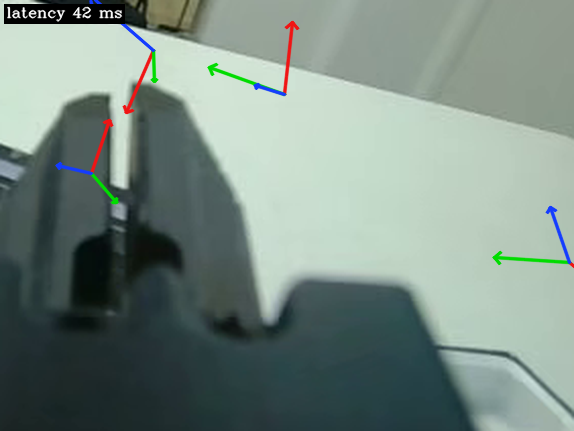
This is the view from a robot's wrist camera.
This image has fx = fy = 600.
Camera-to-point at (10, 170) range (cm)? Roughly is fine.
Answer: about 23 centimeters
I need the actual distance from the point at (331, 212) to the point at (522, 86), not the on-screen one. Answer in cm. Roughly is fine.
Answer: about 246 centimeters
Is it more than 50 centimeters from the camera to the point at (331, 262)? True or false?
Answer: false
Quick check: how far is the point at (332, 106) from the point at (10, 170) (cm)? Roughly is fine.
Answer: about 45 centimeters
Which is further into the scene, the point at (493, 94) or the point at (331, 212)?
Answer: the point at (493, 94)
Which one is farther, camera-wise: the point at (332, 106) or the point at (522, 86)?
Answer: the point at (522, 86)
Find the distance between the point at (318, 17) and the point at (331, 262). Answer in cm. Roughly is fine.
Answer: about 271 centimeters
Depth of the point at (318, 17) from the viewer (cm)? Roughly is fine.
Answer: about 288 centimeters
